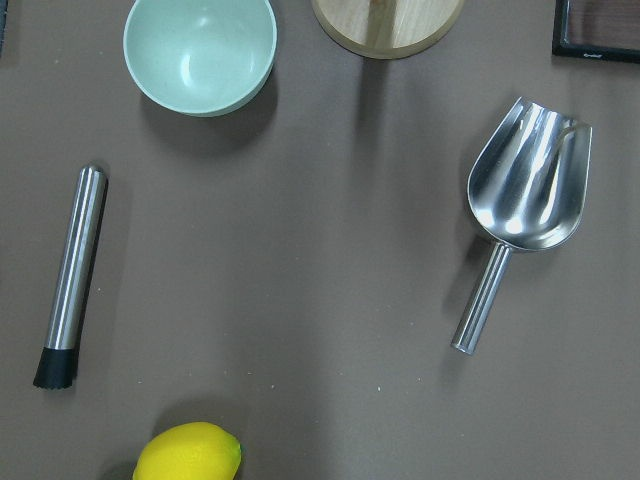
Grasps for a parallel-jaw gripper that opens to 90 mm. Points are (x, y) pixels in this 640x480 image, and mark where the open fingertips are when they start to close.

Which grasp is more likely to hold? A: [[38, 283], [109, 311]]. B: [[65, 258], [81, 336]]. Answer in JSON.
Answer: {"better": "A", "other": "too_narrow"}

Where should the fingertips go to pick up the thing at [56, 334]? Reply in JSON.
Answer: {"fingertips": [[55, 270], [101, 275]]}

